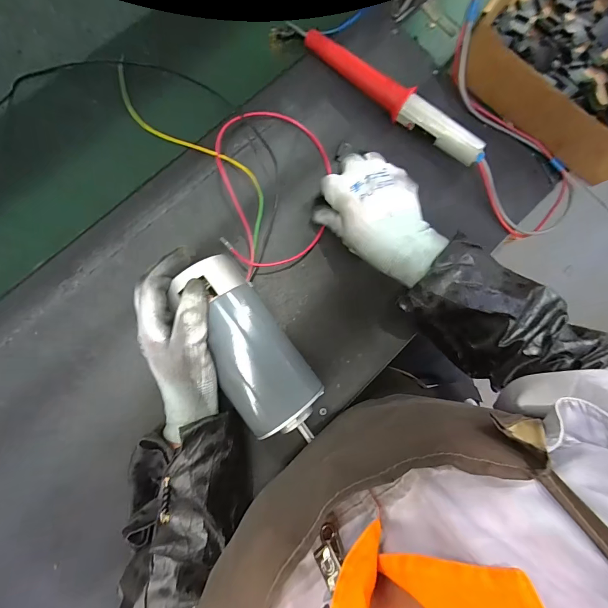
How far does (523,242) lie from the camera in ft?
4.085

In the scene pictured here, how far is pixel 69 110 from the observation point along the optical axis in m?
0.413

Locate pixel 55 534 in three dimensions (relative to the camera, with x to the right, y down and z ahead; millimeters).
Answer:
(-247, 229, 347)

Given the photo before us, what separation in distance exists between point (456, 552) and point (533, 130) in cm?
48.0

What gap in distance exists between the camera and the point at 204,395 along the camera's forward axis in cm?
30.6

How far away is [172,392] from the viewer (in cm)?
30.0

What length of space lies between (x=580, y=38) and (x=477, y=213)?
30.1cm

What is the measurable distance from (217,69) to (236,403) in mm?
399

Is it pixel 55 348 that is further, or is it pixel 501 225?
pixel 501 225

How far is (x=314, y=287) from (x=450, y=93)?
307 millimetres

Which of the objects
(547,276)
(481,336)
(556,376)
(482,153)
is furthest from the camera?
(547,276)

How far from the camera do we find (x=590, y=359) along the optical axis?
30.5 cm

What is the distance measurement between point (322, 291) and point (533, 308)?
209 millimetres

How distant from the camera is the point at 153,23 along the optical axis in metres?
0.440

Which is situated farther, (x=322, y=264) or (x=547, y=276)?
(x=547, y=276)

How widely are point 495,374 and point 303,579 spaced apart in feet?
0.812

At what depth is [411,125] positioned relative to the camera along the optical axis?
1.369 feet

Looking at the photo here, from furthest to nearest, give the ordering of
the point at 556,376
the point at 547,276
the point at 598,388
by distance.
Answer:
the point at 547,276, the point at 556,376, the point at 598,388

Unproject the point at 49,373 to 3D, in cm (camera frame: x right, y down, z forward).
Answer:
(-26.5, 7.3, 36.4)

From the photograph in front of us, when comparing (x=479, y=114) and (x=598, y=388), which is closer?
(x=598, y=388)

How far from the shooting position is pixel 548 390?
27.2 centimetres

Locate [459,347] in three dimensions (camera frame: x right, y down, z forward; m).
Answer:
(0.161, 0.045, 0.362)

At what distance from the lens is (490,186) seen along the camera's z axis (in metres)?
0.420
